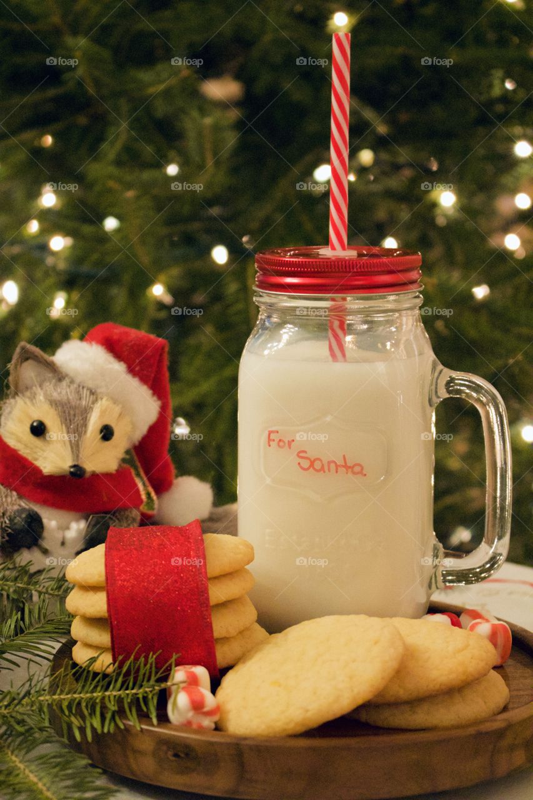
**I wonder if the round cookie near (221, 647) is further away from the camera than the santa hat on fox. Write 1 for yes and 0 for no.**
0

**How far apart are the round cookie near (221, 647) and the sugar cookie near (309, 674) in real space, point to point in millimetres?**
Roughly 48 mm

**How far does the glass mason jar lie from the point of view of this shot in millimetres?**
Roughly 565 mm

